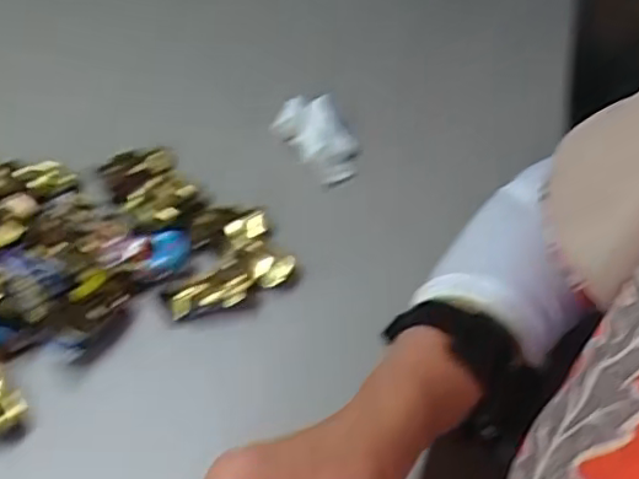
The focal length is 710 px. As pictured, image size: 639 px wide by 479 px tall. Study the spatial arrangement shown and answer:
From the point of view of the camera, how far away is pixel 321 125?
62.9 cm

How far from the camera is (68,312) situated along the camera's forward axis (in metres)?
0.473

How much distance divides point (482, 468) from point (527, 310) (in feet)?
0.286

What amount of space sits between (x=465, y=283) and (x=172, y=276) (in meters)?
0.225

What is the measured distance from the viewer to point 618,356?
28.7 centimetres

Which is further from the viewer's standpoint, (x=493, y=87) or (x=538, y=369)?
(x=493, y=87)

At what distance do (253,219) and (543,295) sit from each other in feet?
0.786

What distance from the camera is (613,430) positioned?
0.267 meters

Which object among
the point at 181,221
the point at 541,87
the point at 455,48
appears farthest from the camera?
the point at 541,87

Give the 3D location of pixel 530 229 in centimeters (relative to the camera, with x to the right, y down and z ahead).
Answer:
(12.0, -0.6, 40.7)

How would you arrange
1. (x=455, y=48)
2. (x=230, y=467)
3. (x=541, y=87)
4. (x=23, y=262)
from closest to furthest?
(x=230, y=467), (x=23, y=262), (x=455, y=48), (x=541, y=87)

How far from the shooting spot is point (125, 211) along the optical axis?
1.824 ft

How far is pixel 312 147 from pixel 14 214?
0.806ft

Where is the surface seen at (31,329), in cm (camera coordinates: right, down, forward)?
(-19.2, 6.0, 46.5)

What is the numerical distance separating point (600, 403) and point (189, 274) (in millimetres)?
313

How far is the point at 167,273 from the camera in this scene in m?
0.511

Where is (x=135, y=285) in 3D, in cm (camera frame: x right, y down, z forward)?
(-13.3, 3.3, 50.6)

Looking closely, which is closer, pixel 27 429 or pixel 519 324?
pixel 519 324

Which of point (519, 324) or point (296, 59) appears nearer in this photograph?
point (519, 324)

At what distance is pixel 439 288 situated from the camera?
39.2cm

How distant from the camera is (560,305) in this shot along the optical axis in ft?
1.304

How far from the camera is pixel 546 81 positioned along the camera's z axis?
991mm

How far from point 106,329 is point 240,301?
3.65 inches
